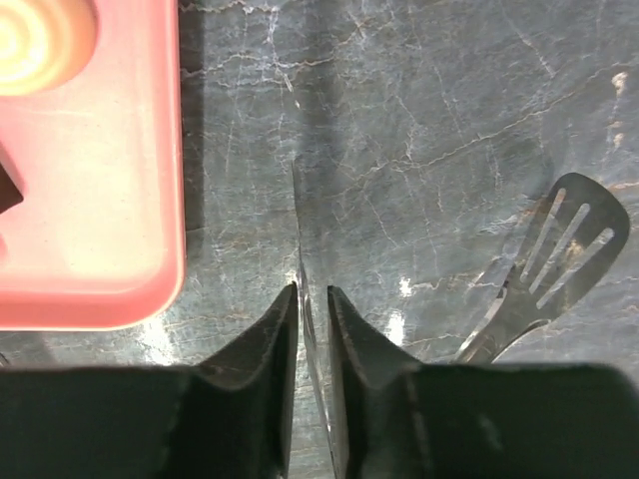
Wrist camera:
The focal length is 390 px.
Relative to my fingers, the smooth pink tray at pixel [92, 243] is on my left.
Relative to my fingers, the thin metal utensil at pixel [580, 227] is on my right.
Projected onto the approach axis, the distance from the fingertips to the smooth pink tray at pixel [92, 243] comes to 0.012 metres.
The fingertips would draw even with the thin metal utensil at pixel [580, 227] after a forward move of 0.038 metres.
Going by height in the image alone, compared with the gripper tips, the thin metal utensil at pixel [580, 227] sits higher.
